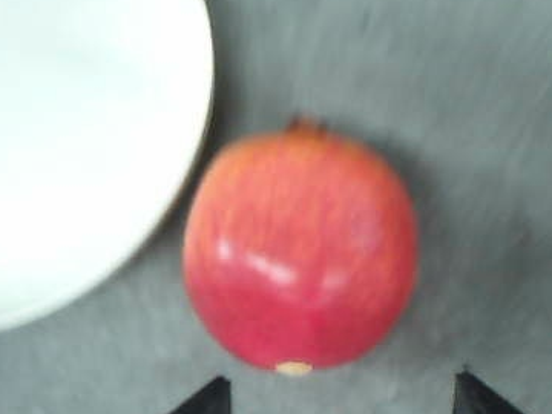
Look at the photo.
To reach the pomegranate, the white plate at <28, 66> would have to move horizontally in the image, toward the right.
For the white plate at <28, 66> versus the pomegranate in the camera frame, the vertical direction is up.
versus the white plate at <28, 66>, the pomegranate in camera depth: closer
